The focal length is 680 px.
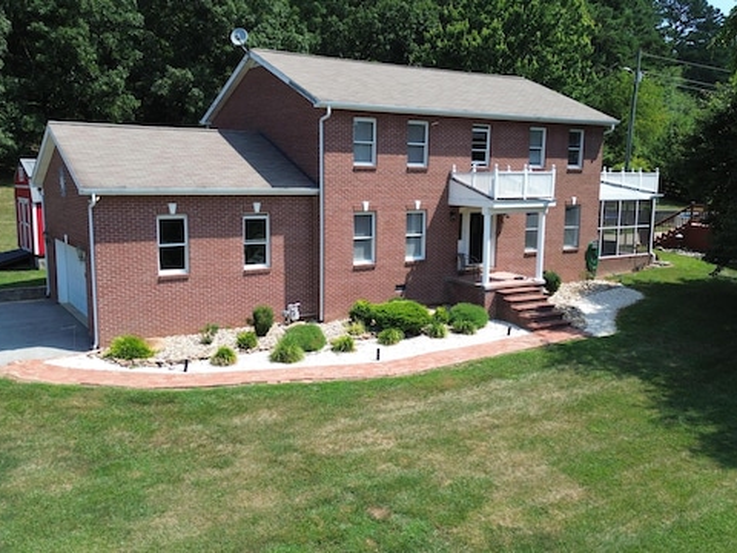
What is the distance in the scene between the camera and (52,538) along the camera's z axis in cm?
773

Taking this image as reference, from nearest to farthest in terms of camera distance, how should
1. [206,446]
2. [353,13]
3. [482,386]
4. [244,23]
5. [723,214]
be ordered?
[206,446] < [482,386] < [723,214] < [244,23] < [353,13]

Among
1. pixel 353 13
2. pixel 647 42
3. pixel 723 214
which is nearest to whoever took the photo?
pixel 723 214

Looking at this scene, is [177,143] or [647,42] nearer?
[177,143]

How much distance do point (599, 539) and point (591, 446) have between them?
297 cm

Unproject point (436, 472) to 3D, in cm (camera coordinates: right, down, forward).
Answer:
(98, 280, 975)

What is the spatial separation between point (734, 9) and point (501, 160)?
7.33 metres

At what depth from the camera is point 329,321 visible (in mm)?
18674

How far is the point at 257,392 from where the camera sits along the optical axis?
1280 cm

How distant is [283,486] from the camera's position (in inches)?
361

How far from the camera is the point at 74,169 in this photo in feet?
51.3

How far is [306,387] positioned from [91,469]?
178 inches

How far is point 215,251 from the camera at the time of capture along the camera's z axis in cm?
1690

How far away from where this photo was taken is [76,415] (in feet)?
37.5

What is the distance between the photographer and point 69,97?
42793mm

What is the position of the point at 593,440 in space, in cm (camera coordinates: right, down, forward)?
(371, 269, 1121)

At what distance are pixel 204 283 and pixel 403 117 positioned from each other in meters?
7.28

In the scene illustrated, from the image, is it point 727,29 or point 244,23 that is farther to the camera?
point 244,23

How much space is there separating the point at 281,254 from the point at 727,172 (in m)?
13.8

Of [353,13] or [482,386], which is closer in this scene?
[482,386]

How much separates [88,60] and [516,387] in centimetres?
3658

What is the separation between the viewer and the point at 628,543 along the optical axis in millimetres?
8102

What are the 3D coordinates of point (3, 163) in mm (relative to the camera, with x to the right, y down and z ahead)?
(-23372, -7235, 43710)
